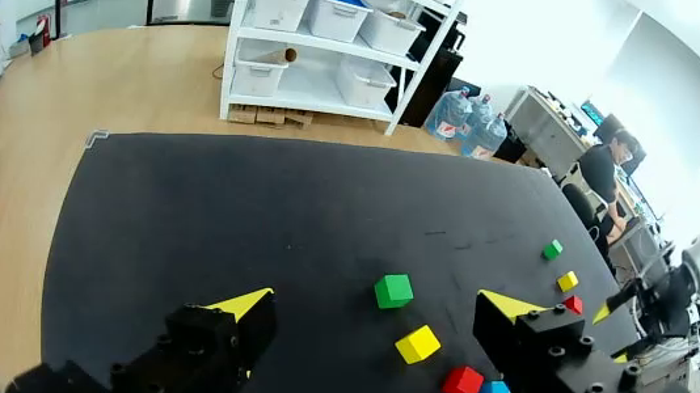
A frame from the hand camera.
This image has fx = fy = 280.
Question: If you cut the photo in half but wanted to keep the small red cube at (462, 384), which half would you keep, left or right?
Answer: right

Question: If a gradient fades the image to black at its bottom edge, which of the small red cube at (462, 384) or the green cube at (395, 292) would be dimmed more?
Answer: the small red cube

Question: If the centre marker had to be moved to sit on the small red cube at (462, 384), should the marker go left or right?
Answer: right

